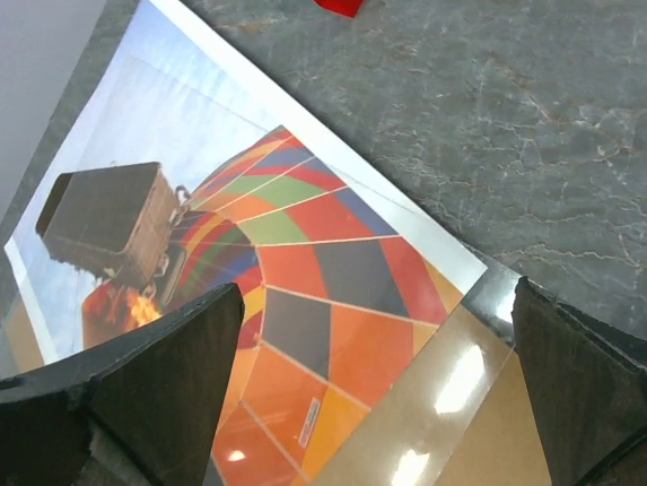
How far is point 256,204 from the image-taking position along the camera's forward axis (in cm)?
31.1

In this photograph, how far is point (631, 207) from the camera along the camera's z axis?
0.182 meters

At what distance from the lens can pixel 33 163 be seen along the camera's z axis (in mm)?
538

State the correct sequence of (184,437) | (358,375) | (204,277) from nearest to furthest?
1. (184,437)
2. (358,375)
3. (204,277)

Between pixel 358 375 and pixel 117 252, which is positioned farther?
pixel 117 252

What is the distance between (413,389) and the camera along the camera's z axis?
8.75 inches

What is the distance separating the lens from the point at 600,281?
0.605 feet

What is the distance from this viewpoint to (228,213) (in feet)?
1.065

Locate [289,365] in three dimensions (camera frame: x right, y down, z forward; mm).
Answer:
(-18, 67, 271)

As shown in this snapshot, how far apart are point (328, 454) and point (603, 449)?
182mm

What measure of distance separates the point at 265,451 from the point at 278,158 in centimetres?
16.9

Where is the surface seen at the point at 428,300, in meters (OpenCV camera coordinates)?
(0.050, 0.027, 0.227)

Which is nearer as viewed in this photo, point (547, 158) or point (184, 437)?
point (184, 437)

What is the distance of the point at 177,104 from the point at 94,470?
1.136ft

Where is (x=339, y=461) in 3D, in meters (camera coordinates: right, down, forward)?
(0.008, 0.107, 0.240)

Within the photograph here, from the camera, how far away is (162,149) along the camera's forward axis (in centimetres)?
38.7

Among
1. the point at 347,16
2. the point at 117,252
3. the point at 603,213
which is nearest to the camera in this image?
the point at 603,213

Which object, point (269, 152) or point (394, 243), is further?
point (269, 152)

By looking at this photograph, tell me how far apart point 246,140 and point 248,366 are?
0.144 m

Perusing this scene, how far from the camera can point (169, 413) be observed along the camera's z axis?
10.3cm

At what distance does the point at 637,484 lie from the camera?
72mm

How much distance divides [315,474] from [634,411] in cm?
20.3

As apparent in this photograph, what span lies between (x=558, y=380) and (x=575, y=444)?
14 mm
